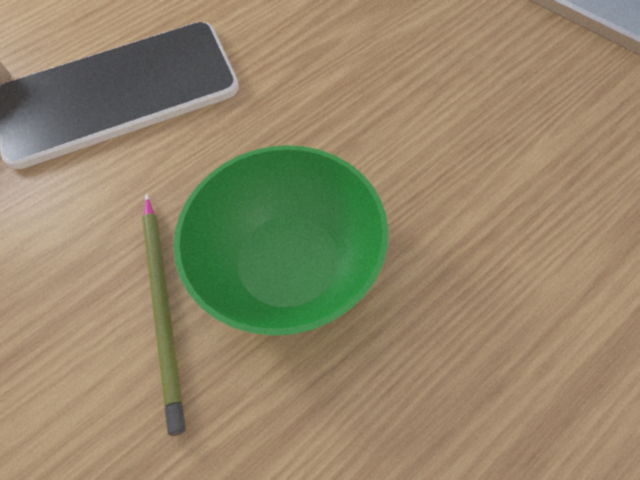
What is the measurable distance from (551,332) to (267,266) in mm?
150

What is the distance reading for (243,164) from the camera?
0.881 feet

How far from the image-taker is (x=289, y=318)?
0.249 meters

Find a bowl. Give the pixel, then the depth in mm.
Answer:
(281, 240), 279 mm

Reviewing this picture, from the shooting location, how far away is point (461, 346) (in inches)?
9.87

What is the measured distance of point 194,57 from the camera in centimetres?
34.4

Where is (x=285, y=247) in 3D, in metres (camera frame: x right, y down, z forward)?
(-0.019, 0.004, 0.277)

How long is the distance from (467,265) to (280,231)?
0.343ft

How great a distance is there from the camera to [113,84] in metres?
0.336

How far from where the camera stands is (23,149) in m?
0.313

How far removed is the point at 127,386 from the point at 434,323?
6.21 inches

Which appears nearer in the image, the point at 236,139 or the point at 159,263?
the point at 159,263

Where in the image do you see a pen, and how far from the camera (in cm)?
(163, 324), 25.5 cm

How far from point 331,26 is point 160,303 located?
0.234 meters

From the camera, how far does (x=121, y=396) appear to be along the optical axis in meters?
0.247

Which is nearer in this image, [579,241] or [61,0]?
[579,241]

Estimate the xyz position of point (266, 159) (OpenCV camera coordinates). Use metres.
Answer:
(-0.029, -0.044, 0.271)

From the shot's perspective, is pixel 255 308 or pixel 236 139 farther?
pixel 236 139

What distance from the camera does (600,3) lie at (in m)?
0.345
